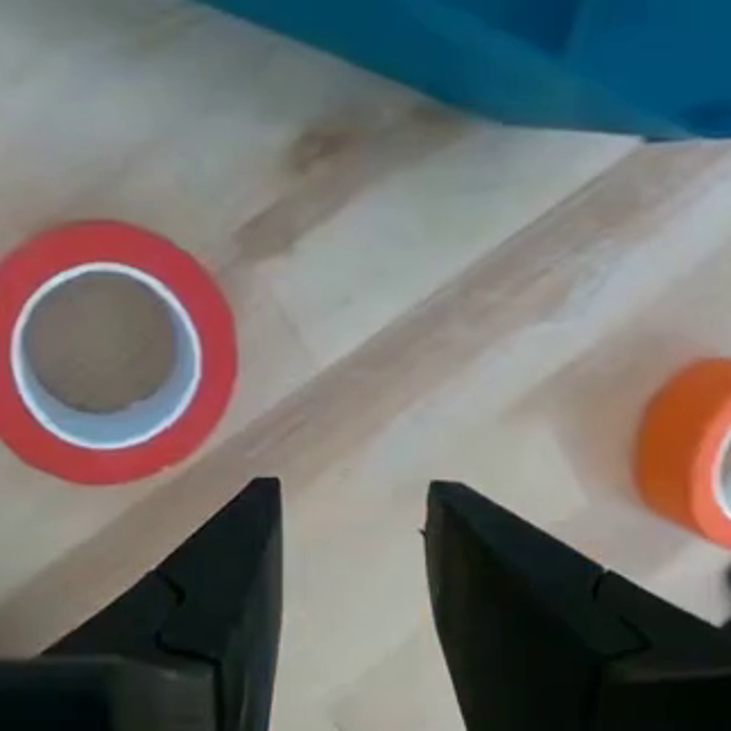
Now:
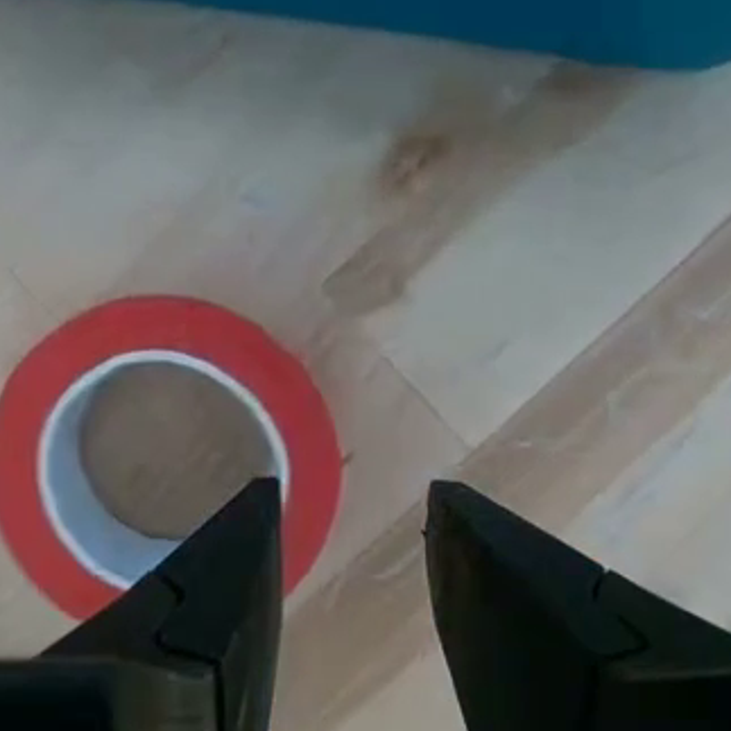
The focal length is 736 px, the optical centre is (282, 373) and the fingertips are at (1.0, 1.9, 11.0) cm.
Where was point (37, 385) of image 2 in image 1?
[15, 278]
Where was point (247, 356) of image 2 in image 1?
[181, 278]
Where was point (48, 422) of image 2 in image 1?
[23, 309]
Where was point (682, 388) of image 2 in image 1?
[464, 348]
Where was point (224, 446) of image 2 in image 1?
[141, 345]
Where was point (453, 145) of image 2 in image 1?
[344, 145]
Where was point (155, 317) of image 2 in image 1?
[116, 238]
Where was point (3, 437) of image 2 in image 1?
out of view
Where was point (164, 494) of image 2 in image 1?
[86, 374]
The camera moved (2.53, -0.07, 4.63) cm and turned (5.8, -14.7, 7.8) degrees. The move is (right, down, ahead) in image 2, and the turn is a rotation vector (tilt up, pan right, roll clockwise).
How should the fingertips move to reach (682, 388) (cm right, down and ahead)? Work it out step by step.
In image 1: (464, 348)
Lens distortion: small
With the camera's turn undone = (464, 348) rotated by (-5.8, 14.7, -7.8) degrees = (682, 383)
Shift in y = 383 - 388 = -5 px, too small to triangulate
Depth by eye ~ 15.5 cm
Right of the camera = (x - centre x) * depth / focal length = (682 - 282) * 15.5 / 736 = 8.4 cm
Down from the camera = (y - centre y) * depth / focal length = (388 - 373) * 15.5 / 736 = 0.3 cm
Offset = (right, down, depth) - fingertips = (8.4, 0.3, 15.5) - (1.0, 1.9, 11.0) = (7.4, -1.6, 4.5) cm
Between the fingers? no
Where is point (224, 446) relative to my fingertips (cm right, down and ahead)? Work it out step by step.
In image 1: (141, 345)
Lens distortion: small
With the camera's turn undone = (141, 345) rotated by (-5.8, 14.7, -7.8) degrees = (334, 426)
Shift in x = 334 - 224 = 110 px
Pixels from centre = 334 - 282 = 52 px
Depth = (focal length * move right - pixels from centre * move ahead) / shift = (736 * 2.53 - 52 * 4.63) / 110 = (1862.08 - 240.76) / 110 = 1621.32 / 110 = 14.7 cm
Right of the camera = (x - centre x) * depth / focal length = (224 - 282) * 14.7 / 736 = -1.2 cm
Down from the camera = (y - centre y) * depth / focal length = (446 - 373) * 14.7 / 736 = 1.5 cm
Offset = (right, down, depth) - fingertips = (-1.2, 1.5, 14.7) - (1.0, 1.9, 11.0) = (-2.2, -0.4, 3.7) cm
Between the fingers? no
